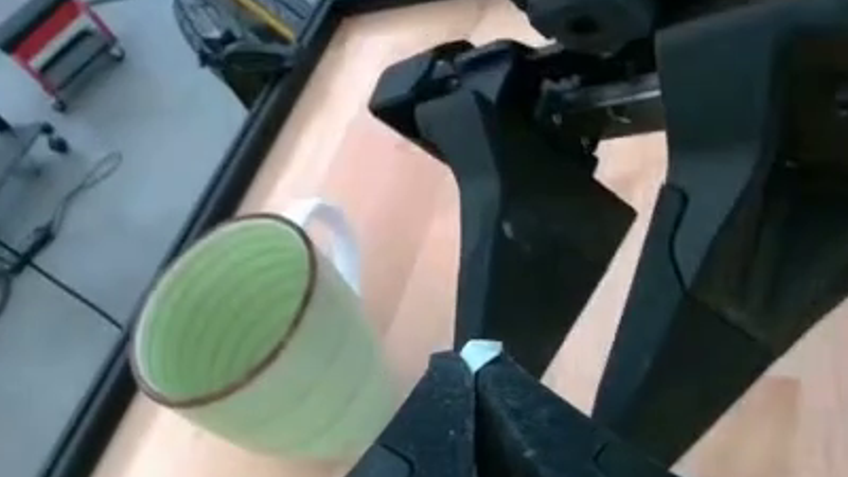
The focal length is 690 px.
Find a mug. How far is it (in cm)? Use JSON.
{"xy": [283, 393], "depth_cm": 25.1}
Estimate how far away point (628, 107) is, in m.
0.152
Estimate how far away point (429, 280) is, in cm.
37.0
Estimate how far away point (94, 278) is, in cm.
211.1
